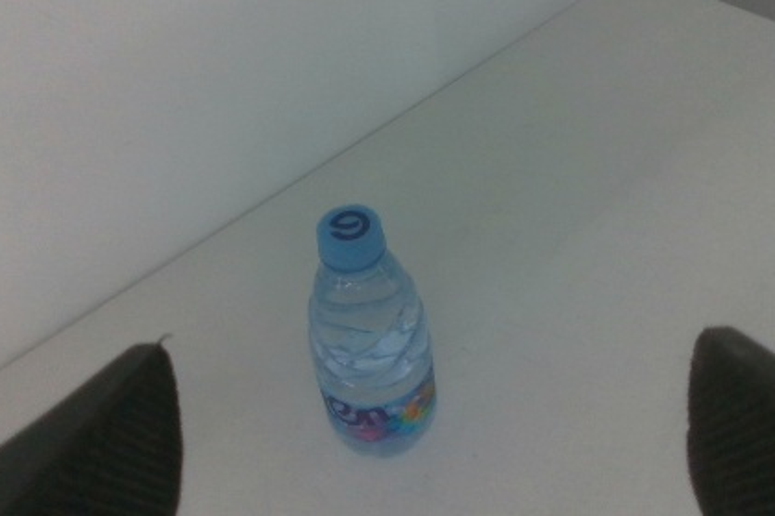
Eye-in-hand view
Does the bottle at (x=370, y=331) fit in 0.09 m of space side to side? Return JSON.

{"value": true}

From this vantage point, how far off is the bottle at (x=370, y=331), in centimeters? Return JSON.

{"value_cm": 40.6}

